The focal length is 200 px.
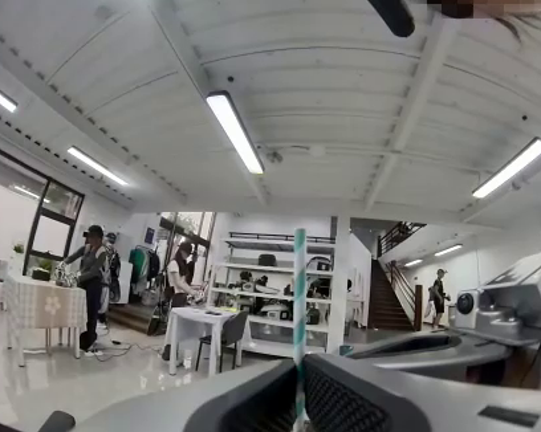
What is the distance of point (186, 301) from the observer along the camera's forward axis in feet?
6.364

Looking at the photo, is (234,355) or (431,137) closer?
(431,137)

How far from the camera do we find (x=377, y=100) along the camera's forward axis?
1.479 m

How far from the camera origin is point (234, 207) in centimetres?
354.3

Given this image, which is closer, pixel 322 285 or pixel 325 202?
pixel 322 285

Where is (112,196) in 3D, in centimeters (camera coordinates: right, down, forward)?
(-300.1, -48.5, 340.3)

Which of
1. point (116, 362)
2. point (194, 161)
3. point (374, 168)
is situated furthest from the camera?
point (194, 161)

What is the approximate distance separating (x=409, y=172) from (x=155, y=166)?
3.494 meters

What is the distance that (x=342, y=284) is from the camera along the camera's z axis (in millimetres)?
2696

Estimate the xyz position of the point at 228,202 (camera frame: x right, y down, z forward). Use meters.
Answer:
(-0.738, -0.256, 3.589)

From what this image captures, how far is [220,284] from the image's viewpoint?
9.621ft

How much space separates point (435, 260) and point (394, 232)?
1274mm

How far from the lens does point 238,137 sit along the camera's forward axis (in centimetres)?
178.9

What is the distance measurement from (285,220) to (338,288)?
1.784 meters

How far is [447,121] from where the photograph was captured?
54.24 inches

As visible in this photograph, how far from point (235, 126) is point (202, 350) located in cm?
225.0

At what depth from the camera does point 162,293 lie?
1.934m
